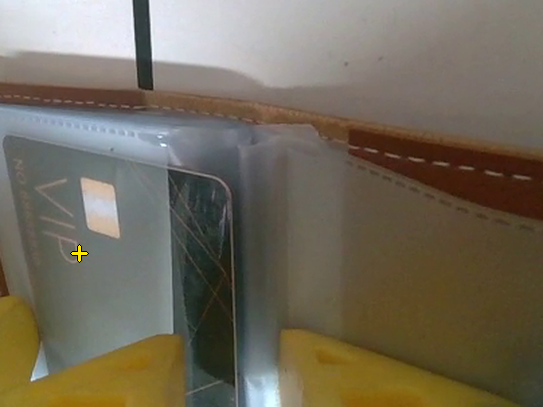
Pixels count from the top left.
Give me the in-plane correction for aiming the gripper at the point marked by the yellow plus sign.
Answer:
Left: 3.1 centimetres; up: 0.6 centimetres
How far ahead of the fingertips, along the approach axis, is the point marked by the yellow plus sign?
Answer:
About 2.3 centimetres
